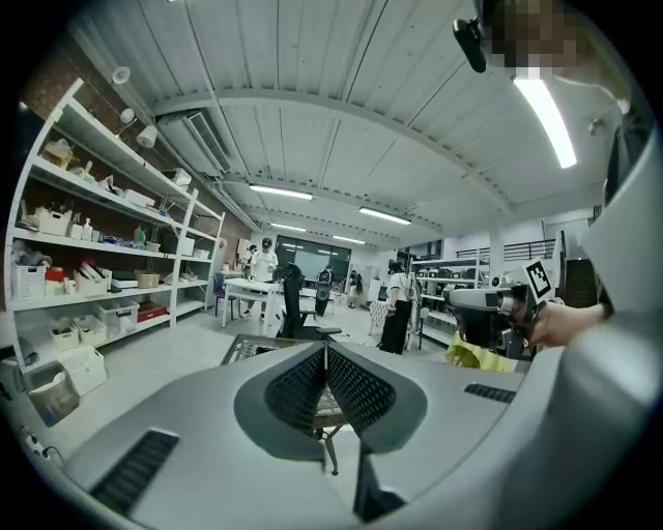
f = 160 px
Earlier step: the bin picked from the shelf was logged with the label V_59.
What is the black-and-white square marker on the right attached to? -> The hand-held gripper device
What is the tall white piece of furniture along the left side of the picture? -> A shelving unit
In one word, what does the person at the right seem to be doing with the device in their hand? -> Holding
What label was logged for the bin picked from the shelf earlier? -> V_59
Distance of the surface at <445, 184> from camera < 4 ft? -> No.
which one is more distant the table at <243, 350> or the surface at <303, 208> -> The surface at <303, 208>.
